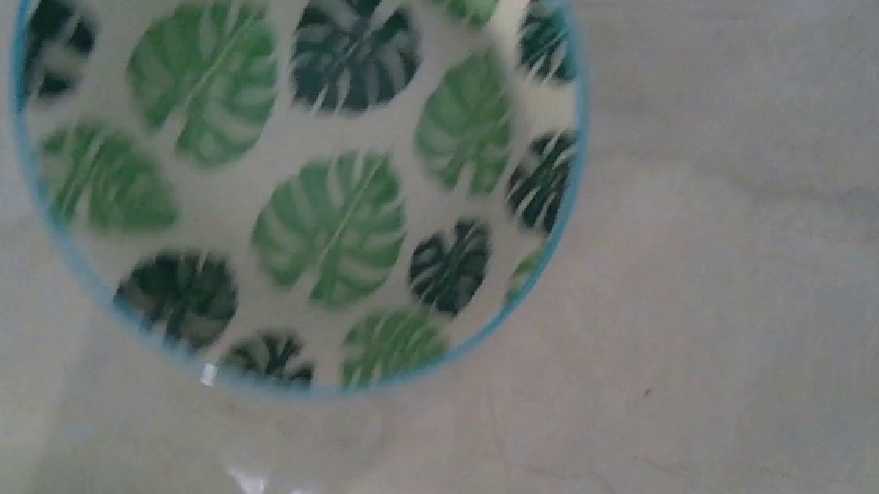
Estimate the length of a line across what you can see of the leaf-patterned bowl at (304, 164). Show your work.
True size ≈ 11.9 cm
Opposite edges: (32, 178), (577, 178)
Size in pixels = 577 − 32 = 545 px
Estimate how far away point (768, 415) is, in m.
0.23
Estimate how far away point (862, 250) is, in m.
0.22
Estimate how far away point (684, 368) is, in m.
0.22
